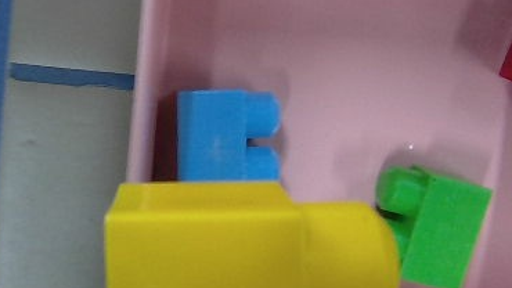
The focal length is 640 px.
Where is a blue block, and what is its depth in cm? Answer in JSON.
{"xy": [220, 121], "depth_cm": 32.4}
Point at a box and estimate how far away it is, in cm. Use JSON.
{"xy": [374, 10], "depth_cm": 36.0}
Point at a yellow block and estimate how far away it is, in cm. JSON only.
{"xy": [220, 281], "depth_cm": 12.3}
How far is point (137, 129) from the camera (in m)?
0.247
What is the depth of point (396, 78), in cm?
36.3
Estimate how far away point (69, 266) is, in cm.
36.7
